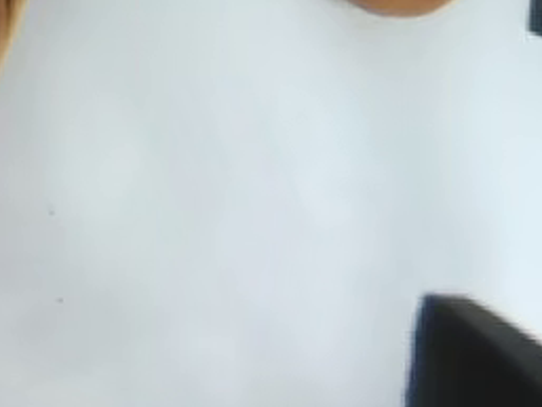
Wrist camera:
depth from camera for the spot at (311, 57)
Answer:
47 cm
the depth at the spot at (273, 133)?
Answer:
46 cm
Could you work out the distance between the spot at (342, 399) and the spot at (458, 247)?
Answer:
10 cm
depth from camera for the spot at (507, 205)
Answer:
60 cm
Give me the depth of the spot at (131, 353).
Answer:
42 cm
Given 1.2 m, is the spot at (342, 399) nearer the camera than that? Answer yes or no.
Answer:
yes
